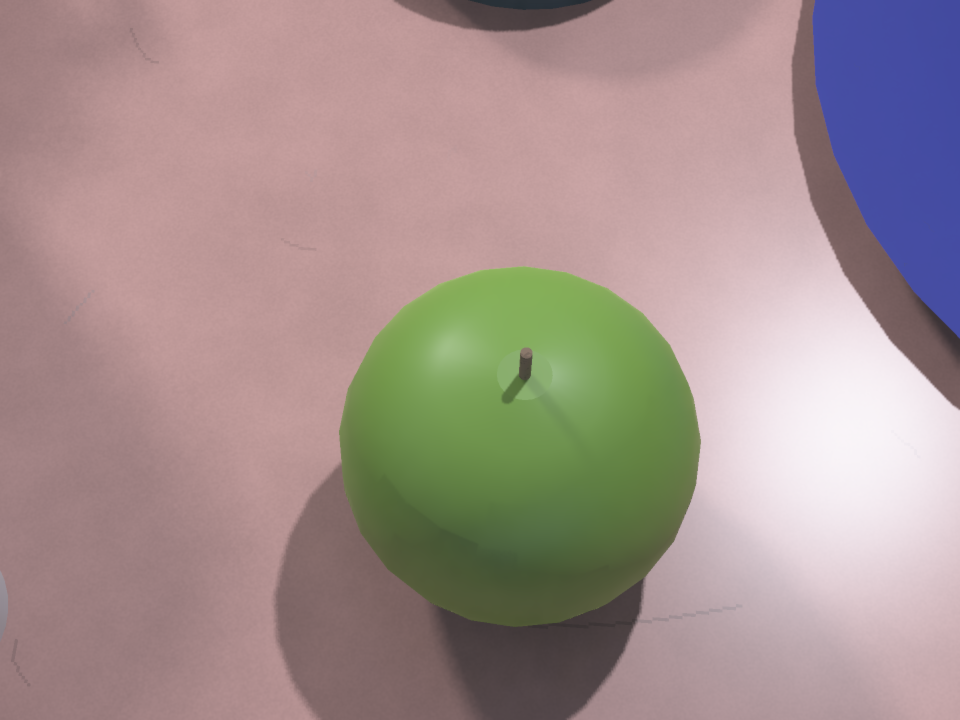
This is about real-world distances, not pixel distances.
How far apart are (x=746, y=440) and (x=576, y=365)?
8.7 cm

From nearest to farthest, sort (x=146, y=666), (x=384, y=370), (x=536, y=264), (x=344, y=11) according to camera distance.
(x=384, y=370) → (x=146, y=666) → (x=536, y=264) → (x=344, y=11)

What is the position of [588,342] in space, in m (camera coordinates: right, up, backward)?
(0.023, 0.004, -0.395)

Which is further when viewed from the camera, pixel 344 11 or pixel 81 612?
pixel 344 11

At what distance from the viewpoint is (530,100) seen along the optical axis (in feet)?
1.658

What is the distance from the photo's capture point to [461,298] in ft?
1.325

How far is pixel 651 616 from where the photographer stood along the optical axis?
0.444 meters

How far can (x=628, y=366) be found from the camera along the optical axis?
396 millimetres

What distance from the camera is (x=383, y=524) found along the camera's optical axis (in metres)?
0.400

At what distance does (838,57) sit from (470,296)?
0.483 ft

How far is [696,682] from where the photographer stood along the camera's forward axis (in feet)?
1.433

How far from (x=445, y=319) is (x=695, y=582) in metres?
0.096

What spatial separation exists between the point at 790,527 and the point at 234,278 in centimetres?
15.1

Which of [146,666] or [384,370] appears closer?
[384,370]

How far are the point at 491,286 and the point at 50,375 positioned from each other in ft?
0.417

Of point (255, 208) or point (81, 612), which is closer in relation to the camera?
point (81, 612)

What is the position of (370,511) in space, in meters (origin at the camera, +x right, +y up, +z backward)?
(-0.023, -0.032, -0.403)

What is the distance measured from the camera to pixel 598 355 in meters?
0.394

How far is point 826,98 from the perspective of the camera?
489 millimetres

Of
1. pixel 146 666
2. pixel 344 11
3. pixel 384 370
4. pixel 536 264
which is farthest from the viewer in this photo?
pixel 344 11

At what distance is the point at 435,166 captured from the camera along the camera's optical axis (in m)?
0.496

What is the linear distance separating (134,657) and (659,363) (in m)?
0.140

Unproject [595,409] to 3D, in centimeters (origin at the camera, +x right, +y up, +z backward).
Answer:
(2.4, -1.0, -38.8)
